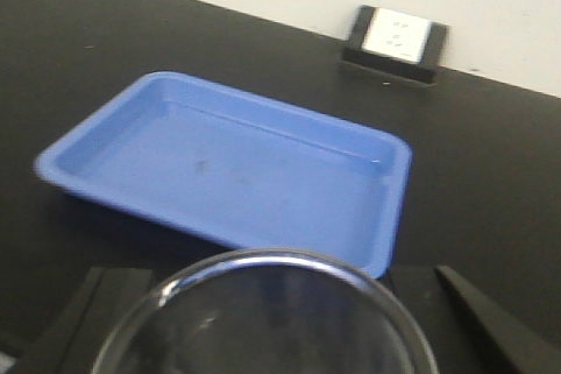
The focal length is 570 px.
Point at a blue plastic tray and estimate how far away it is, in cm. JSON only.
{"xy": [240, 169], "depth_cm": 62.2}
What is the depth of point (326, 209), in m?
0.59
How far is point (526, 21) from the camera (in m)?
0.90
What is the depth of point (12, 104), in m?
0.67
